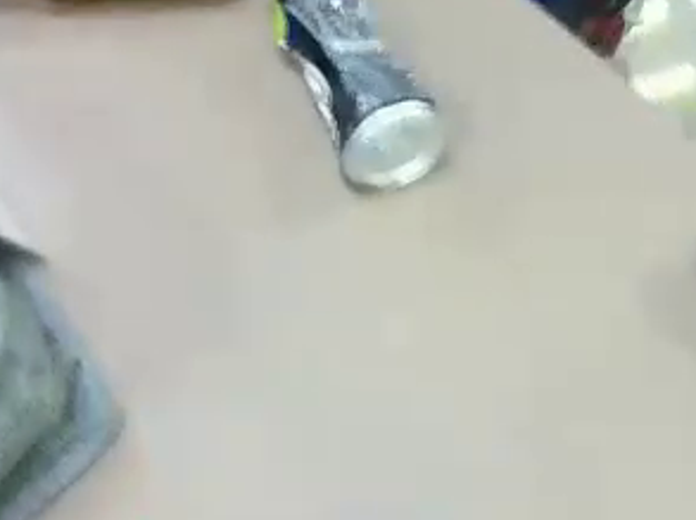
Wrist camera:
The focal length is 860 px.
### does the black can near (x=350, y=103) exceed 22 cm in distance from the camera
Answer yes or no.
Yes.

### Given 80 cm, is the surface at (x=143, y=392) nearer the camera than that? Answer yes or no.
Yes.

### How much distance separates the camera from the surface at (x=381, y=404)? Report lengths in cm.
35.7 cm.

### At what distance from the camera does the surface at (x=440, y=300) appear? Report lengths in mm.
380 mm.

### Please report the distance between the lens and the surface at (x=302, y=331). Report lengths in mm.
374 mm.

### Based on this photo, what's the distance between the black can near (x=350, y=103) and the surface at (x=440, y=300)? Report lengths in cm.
9.7 cm.

